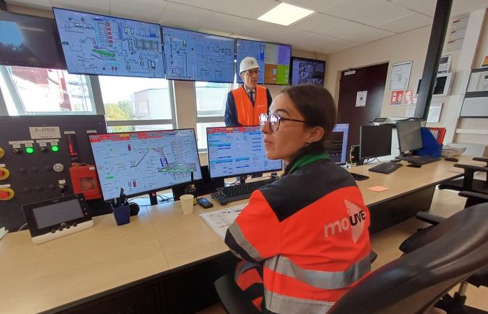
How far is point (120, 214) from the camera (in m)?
1.069
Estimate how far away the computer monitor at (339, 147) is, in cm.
185.3
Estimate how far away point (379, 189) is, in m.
1.619
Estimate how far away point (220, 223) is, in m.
1.129
